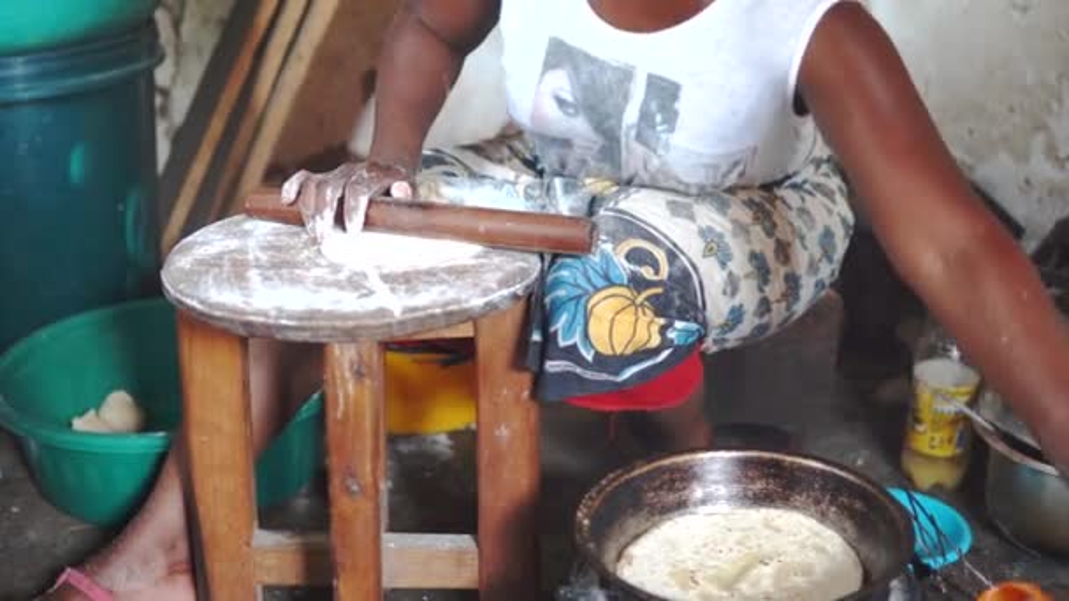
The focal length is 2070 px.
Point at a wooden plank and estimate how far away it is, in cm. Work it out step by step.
Position in the image: (396, 559)
Edge pixels: (255, 557), (477, 563)
Apparent span = √((477 - 255)² + (563 - 557)²) = 222 px
Physical span ≈ 22.2 cm
Depth = focal length × physical span / apparent span = 2070 × 22.2 / 222 = 207.0 cm
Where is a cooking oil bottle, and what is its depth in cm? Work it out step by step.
Position in the image: (938, 415)
Edge pixels: (934, 487), (941, 327)
Apparent span = √((941 - 934)² + (487 - 327)²) = 160 px
Physical span ≈ 19.1 cm
Depth = focal length × physical span / apparent span = 2070 × 19.1 / 160 = 247.1 cm
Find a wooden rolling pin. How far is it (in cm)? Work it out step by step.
Position in the image: (452, 224)
Edge pixels: (245, 202), (593, 238)
Apparent span = √((593 - 245)² + (238 - 202)²) = 350 px
Physical span ≈ 32.3 cm
Depth = focal length × physical span / apparent span = 2070 × 32.3 / 350 = 191.0 cm
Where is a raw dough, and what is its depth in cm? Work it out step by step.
Position in the image: (392, 250)
Edge pixels: (320, 250), (477, 252)
Apparent span = √((477 - 320)² + (252 - 250)²) = 157 px
Physical span ≈ 14.6 cm
Depth = focal length × physical span / apparent span = 2070 × 14.6 / 157 = 192.5 cm
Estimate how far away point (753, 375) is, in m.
2.568
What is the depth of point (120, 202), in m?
2.703
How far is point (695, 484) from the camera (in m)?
1.897
